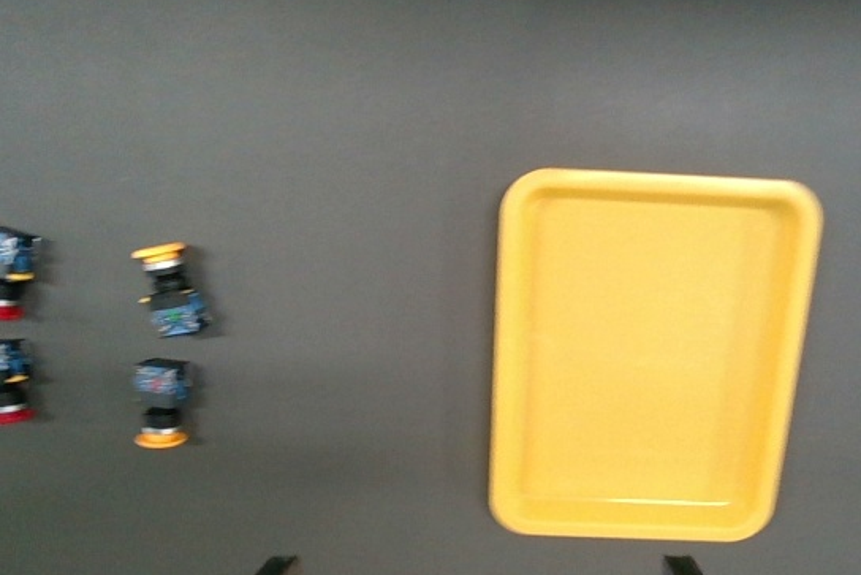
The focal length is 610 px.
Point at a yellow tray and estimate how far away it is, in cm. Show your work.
Location: (652, 292)
Endpoints: (646, 537), (662, 175)
Apparent span = sqrt((662 - 646)**2 + (537 - 175)**2) = 362 px
Actual span ~ 33.2 cm
Distance = focal length * actual span / apparent span = 610 * 33.2 / 362 = 55.9 cm
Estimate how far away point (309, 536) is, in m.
0.62
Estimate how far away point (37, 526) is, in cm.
61.9
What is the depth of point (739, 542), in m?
0.61
